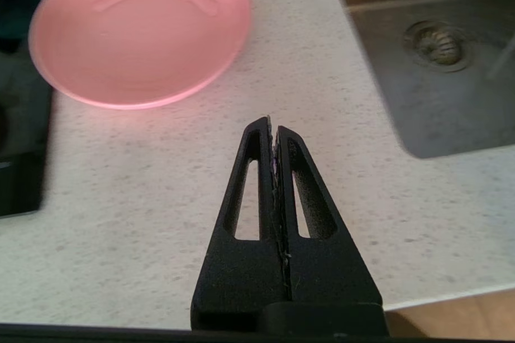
Before the grasp: does the drain strainer at column 438, row 49 fit within a 5 cm grip aperture?
no

